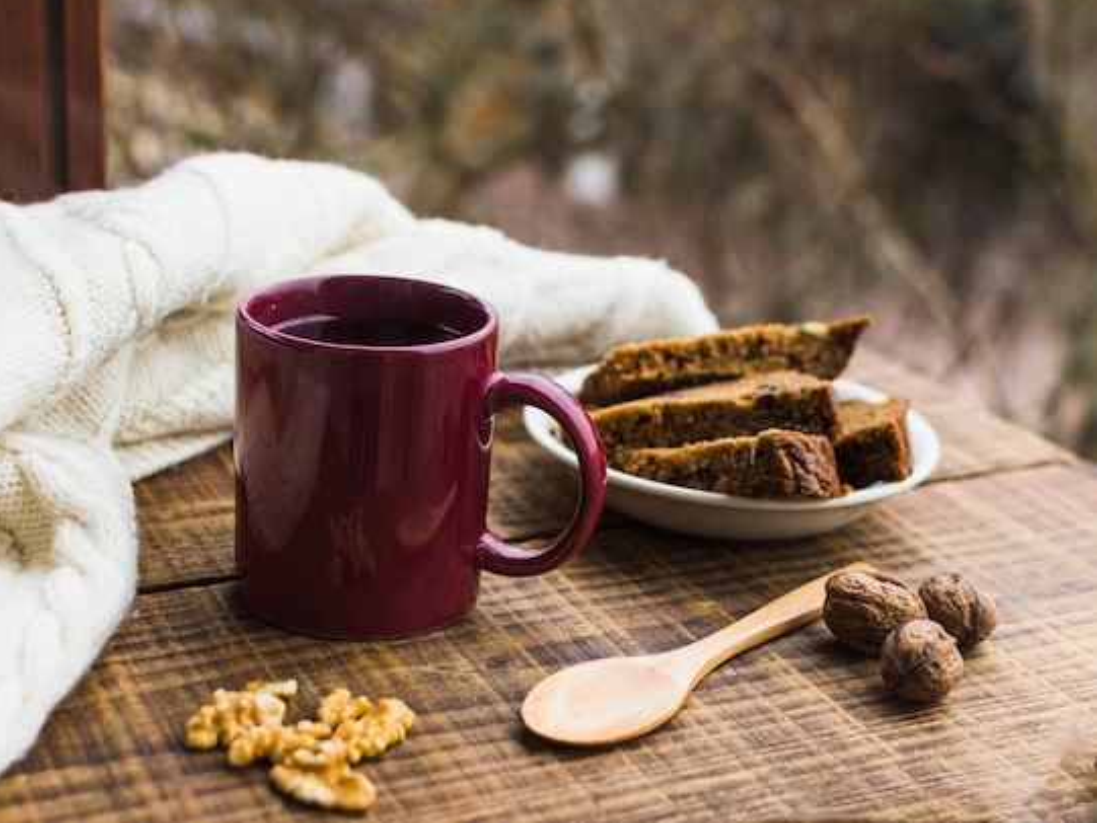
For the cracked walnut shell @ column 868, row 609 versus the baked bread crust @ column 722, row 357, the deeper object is the baked bread crust.
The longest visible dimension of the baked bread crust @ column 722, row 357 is 114 millimetres.
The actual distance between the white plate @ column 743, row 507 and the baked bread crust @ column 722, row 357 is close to 100 millimetres.
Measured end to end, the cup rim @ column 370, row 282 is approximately 87 millimetres.
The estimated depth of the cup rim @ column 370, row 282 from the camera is 756 millimetres.
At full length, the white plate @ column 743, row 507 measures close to 138 millimetres.
